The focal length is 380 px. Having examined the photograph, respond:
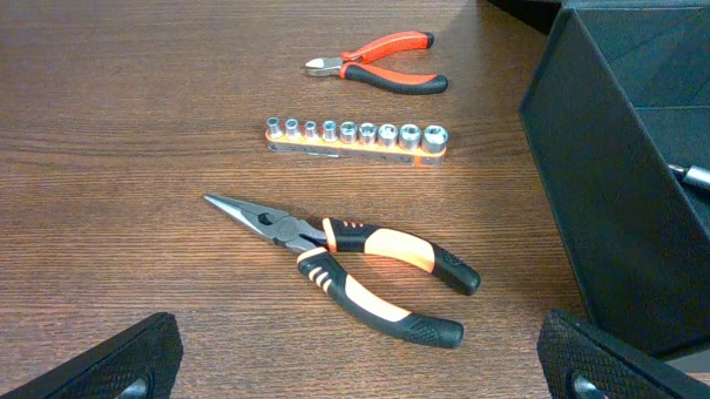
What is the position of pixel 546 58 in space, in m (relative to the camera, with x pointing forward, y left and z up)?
(0.241, -0.123, 0.091)

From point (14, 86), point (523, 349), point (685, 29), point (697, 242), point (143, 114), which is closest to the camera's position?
point (697, 242)

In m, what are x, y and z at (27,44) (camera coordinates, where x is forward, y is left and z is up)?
(0.341, 0.291, 0.138)

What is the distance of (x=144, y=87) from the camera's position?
0.307 meters

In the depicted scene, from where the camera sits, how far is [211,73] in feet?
1.032

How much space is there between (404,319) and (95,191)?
21.5 cm

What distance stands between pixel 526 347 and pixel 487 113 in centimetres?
16.7

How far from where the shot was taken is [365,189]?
0.247 metres

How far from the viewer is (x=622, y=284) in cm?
17.6

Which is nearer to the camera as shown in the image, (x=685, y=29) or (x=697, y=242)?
(x=697, y=242)

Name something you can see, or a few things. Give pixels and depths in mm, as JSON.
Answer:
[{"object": "long-nose pliers", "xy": [400, 248], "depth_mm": 207}]

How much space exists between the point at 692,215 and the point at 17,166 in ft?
1.260

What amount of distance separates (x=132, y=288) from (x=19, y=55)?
0.267 m

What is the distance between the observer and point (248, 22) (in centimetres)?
35.3

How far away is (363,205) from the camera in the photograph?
0.240 meters

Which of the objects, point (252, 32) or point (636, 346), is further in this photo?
point (252, 32)

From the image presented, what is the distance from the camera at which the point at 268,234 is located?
216 mm

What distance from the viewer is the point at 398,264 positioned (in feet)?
0.714
